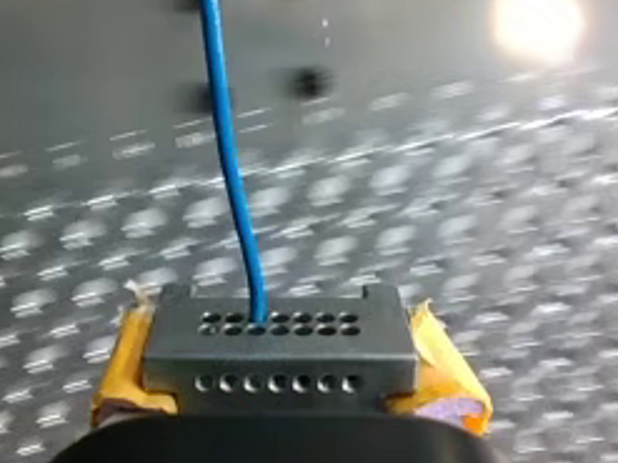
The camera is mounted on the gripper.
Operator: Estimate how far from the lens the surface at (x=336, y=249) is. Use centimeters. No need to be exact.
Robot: 25 centimeters
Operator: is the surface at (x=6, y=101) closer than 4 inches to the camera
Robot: no
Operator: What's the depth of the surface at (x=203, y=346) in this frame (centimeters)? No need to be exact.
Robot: 11 centimeters
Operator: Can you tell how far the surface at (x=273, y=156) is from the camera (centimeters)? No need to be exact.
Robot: 24 centimeters
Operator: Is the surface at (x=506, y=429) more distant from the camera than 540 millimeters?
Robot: no
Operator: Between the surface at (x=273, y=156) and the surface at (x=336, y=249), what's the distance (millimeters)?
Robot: 37 millimeters
